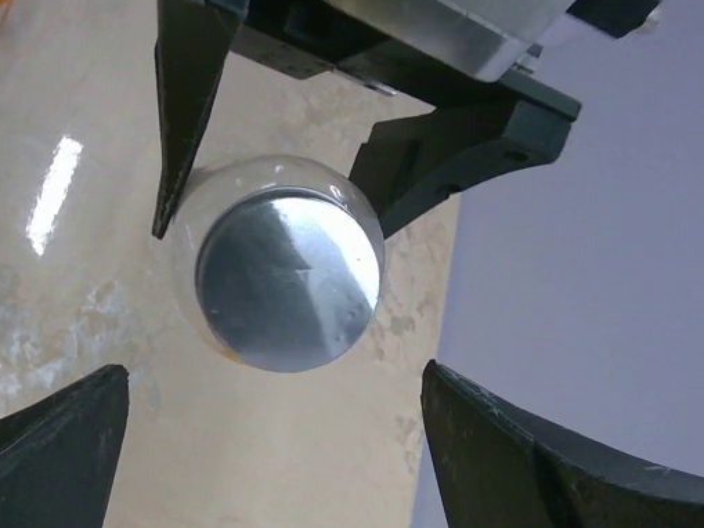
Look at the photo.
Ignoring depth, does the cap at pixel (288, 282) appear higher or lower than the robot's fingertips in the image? higher
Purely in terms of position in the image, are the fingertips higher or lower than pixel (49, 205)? lower
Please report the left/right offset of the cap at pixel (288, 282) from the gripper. right 0.4cm
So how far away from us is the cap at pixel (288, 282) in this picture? 15.5cm
